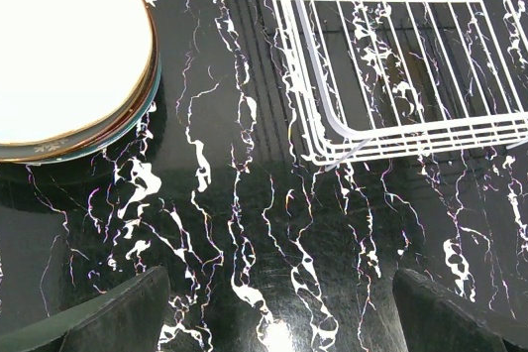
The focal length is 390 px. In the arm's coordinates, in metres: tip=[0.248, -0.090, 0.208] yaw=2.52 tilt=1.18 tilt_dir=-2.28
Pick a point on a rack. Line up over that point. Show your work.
Rack: pixel (402, 70)
Where the gripper would land: (234, 316)
Error right in the picture ≈ 0.180 m
Error up in the picture ≈ 0.286 m
Picture right, in the arm's axes = (cos(yaw), sin(yaw)) = (cos(2.52), sin(2.52)) = (-0.813, 0.582)
Picture up, in the arm's axes = (-sin(yaw), cos(yaw)) = (-0.582, -0.813)
Move = error right × picture right + error up × picture up = 0.180 × (-0.813, 0.582) + 0.286 × (-0.582, -0.813) = (-0.313, -0.128) m
New position = tip + move = (0.248, -0.090) + (-0.313, -0.128) = (-0.065, -0.218) m
Length of the move = √((-0.313)² + (-0.128)²) = 0.338 m
Lined up before moving (within 0.02 m)? 0.338 ≥ 0.02, so no
